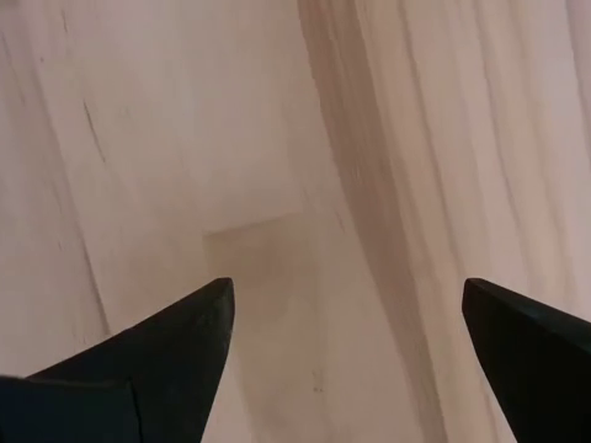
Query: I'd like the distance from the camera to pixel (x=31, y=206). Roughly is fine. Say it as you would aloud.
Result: Sixteen centimetres.
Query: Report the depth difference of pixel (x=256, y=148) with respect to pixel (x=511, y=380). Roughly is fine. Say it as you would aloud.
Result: Ten centimetres.
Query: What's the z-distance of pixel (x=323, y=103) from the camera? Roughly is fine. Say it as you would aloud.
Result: Eighteen centimetres.
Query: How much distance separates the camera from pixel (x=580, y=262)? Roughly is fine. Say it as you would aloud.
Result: Twenty-one centimetres.
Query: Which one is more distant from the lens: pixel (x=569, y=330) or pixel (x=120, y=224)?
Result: Pixel (x=120, y=224).
